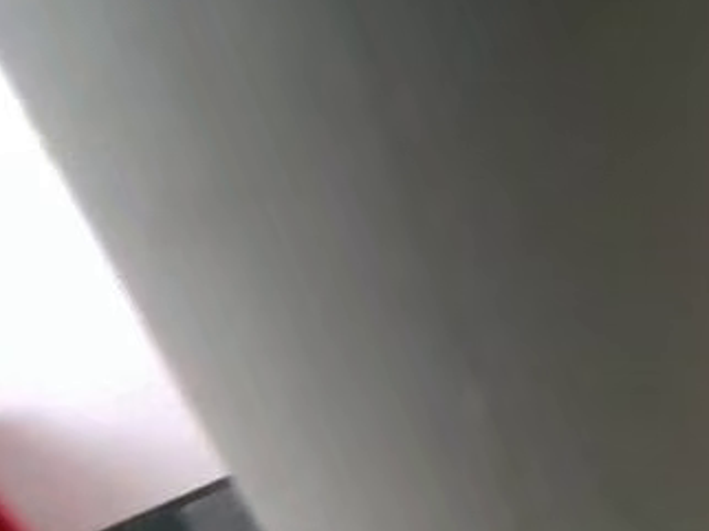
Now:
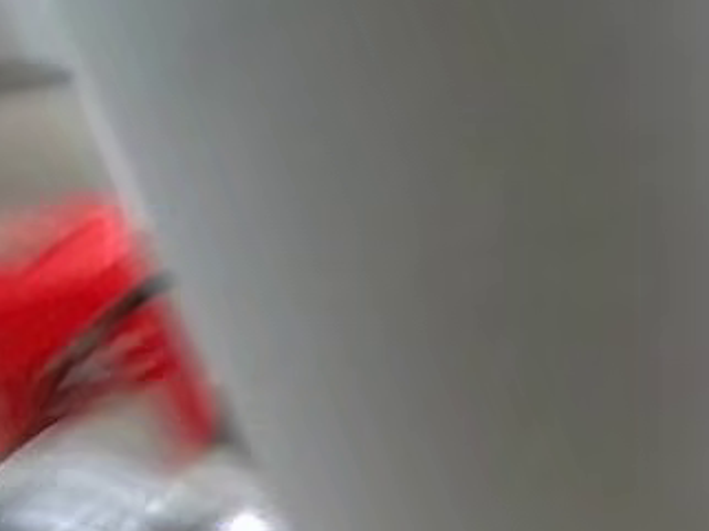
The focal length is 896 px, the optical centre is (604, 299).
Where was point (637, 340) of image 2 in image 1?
out of view
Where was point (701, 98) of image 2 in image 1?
out of view
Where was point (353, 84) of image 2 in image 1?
out of view
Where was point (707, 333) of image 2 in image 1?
out of view
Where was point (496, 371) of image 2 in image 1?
out of view
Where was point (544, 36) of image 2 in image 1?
out of view
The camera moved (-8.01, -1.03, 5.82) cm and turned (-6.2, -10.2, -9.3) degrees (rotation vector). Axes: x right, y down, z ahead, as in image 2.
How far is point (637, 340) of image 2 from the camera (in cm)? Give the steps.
Same point in image 1: out of view, so can't triangulate
Depth ≈ 5.0 cm
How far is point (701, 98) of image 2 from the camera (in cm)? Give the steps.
Same point in image 1: out of view, so can't triangulate
Depth ≈ 4.6 cm
